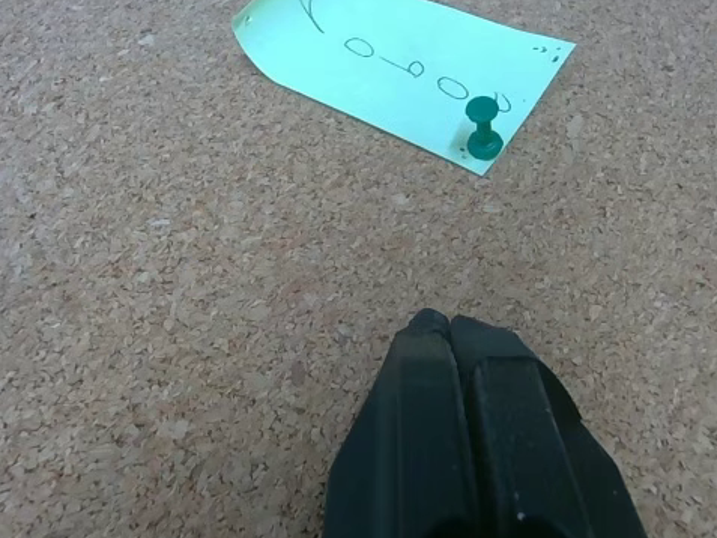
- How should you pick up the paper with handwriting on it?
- Remove whatever is holding it down first, then pinch an edge gently so it doesn't tear or crease.
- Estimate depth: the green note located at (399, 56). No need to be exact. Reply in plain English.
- I'd say 15 centimeters.
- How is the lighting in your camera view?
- Bright and fairly even
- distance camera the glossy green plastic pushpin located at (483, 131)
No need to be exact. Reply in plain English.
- 13 centimeters.
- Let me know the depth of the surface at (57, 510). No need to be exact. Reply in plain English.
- About 9 centimeters from the camera.
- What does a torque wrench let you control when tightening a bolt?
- The tightening torque applied
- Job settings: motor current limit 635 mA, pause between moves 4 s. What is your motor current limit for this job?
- 635 mA
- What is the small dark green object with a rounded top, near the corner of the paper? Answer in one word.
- Pushpin
